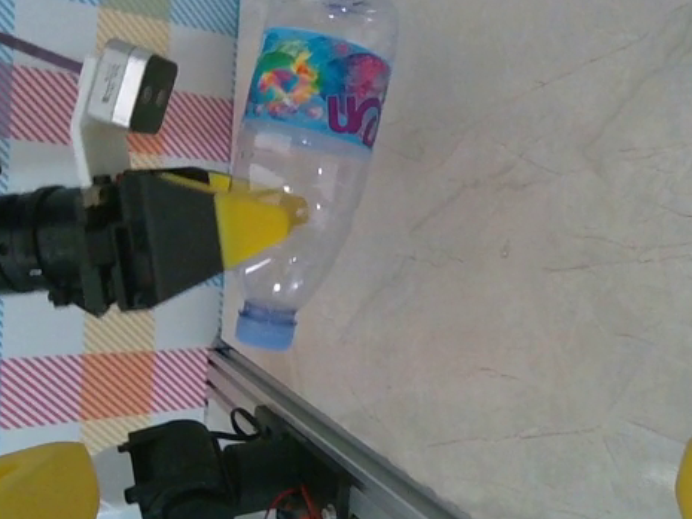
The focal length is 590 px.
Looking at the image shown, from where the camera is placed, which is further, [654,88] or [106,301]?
[106,301]

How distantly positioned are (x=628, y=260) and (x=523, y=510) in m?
0.148

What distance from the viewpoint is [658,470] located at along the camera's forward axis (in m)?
0.243

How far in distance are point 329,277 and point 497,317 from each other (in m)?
0.211

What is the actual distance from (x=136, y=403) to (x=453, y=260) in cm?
58.1

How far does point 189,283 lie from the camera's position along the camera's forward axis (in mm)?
271

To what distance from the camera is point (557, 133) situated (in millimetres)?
294

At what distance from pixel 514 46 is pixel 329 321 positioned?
281 millimetres

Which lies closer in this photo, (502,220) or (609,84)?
(609,84)

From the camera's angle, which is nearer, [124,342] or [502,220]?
[502,220]

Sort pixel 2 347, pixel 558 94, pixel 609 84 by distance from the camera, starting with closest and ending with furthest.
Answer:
pixel 609 84 < pixel 558 94 < pixel 2 347

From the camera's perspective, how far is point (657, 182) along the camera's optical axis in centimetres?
24.5

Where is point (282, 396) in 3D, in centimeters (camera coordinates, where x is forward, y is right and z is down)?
(60.1, -6.4, 13.9)

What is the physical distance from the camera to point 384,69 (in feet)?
0.968

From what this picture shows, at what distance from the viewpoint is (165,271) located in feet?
0.883

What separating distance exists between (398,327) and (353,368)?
0.073 m

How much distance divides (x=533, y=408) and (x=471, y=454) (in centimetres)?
6.2

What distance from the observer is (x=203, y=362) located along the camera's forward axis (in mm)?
832

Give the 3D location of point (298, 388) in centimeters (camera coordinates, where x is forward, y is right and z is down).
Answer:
(56.9, -4.5, 12.5)

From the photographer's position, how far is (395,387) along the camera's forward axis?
42.1 centimetres

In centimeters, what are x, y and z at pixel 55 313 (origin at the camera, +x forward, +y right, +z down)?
(73.5, -35.6, 6.6)

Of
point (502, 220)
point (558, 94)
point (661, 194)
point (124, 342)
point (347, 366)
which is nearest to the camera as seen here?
point (661, 194)

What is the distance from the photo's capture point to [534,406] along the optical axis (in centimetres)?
30.5
